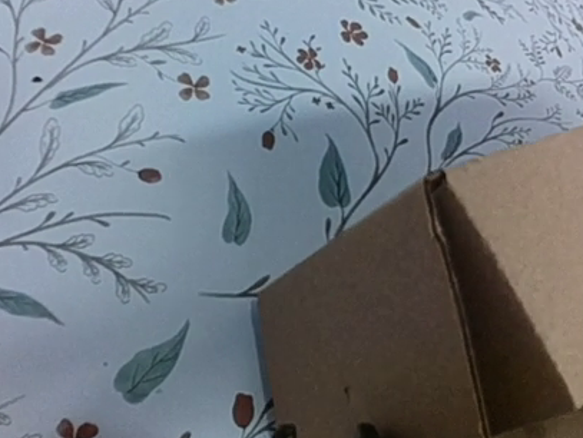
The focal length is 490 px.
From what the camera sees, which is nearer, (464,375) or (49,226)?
(464,375)

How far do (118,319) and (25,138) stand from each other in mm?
69

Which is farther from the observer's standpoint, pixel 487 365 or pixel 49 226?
pixel 49 226

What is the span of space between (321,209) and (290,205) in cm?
1.3

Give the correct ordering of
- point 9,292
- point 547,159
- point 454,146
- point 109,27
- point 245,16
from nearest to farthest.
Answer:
point 547,159
point 9,292
point 109,27
point 245,16
point 454,146

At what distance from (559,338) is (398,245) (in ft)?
0.114

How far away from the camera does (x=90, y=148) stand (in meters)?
0.159

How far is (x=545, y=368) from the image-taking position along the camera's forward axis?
0.070 metres

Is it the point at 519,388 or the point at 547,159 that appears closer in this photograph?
the point at 519,388

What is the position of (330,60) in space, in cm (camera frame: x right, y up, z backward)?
(1.7, 7.3, -21.7)

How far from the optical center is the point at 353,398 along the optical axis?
0.369ft

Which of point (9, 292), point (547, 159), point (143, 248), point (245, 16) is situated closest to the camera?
point (547, 159)

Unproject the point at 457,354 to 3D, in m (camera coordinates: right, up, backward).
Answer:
(0.029, -0.024, -0.081)

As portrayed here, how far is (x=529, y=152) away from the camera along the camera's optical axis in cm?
9.5

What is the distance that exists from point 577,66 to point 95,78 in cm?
35.4

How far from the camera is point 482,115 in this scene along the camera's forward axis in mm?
251

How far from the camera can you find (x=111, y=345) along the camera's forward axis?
0.141 m

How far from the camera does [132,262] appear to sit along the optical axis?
0.501 ft

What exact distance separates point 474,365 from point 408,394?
1.9 centimetres

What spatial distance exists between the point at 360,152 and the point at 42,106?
12.9cm

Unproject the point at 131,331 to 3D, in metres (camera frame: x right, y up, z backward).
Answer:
(-0.050, -0.035, -0.145)

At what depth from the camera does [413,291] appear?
90 millimetres

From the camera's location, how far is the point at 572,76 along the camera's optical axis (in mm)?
323
